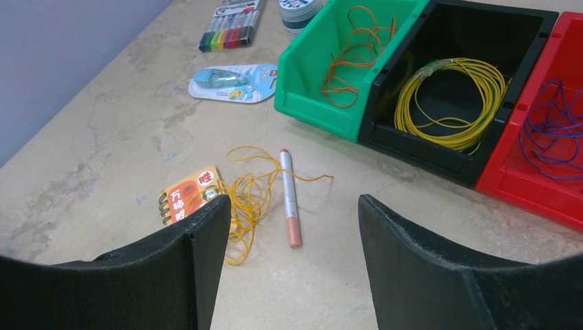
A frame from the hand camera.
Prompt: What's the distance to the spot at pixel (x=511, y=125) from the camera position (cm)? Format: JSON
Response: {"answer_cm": 23.6}

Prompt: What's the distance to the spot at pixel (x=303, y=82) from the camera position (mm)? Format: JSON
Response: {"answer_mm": 388}

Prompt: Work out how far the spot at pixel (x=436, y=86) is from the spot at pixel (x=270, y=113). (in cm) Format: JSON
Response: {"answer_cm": 21.7}

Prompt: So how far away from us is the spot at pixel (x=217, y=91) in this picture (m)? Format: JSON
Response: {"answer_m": 0.471}

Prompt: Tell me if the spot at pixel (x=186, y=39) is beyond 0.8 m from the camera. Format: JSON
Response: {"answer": false}

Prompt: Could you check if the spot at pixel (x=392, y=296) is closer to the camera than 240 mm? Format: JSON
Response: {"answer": true}

